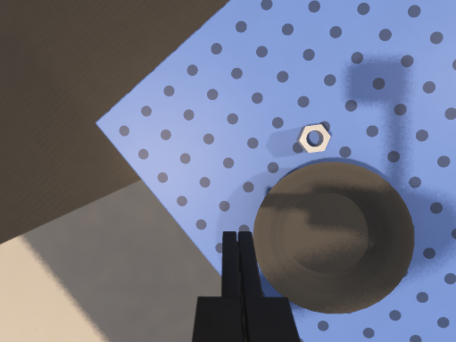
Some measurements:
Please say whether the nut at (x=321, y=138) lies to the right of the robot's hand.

yep

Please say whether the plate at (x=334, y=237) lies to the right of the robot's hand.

yep

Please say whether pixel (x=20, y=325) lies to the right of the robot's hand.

nope

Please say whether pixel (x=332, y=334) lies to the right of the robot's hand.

yep

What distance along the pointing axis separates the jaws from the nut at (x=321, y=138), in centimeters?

7.7 cm

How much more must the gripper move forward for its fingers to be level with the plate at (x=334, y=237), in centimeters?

6.0 cm

